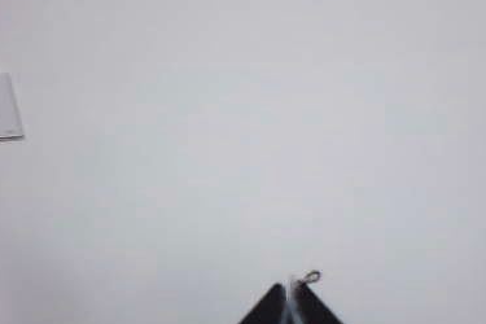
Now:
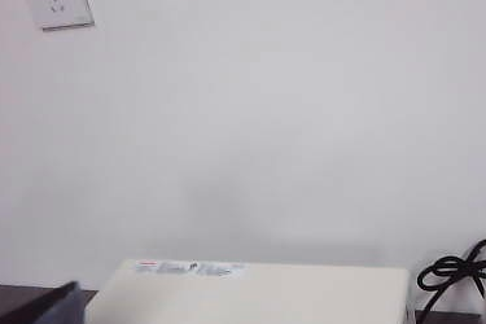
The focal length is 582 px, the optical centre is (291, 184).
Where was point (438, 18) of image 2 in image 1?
[352, 145]
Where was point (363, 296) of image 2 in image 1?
out of view
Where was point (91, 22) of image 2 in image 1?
[20, 136]
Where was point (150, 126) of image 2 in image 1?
[72, 239]
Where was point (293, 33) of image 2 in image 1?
[220, 152]
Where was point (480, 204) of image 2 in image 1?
[395, 318]
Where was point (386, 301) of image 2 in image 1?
out of view
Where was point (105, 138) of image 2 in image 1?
[22, 250]
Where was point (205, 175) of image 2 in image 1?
[125, 290]
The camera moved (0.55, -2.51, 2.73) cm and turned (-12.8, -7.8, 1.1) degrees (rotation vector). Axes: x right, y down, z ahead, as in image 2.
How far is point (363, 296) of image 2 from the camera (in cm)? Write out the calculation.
In image 1: out of view, so can't triangulate
Depth by eye ≈ 61.4 cm
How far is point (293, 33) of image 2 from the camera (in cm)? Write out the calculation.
In image 1: (220, 152)
Lens distortion: small
Without the rotation = (220, 152) rotated by (12.8, 7.8, -1.1) degrees = (297, 19)
Parallax in y = 19 − 33 = -14 px
Pixels from centre = 19 − 184 = -165 px
Depth = (focal length × move down − pixels from centre × move ahead) / parallax = (582 × (-2.51) − (-165) × 2.73) / (-14) = (-1460.82 − (-450.45)) / (-14) = -1010.37 / (-14) = 72.2 cm
